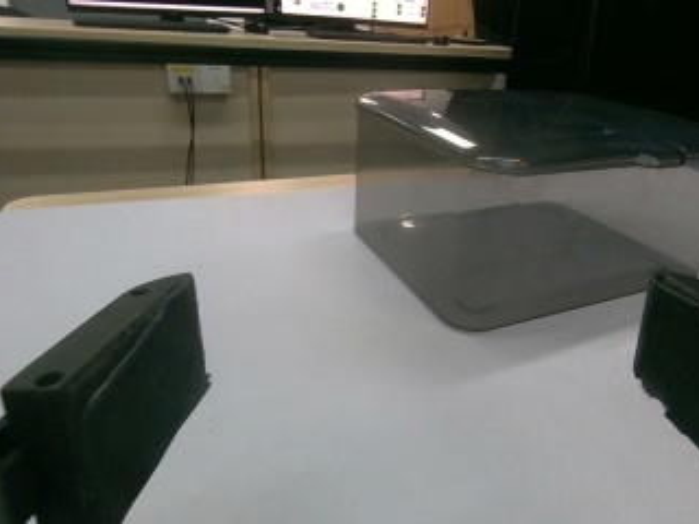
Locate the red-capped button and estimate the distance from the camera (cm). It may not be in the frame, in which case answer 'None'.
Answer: None
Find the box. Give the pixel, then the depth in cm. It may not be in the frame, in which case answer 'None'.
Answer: (545, 208), 24.1 cm
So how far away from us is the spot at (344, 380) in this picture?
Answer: about 23.0 cm
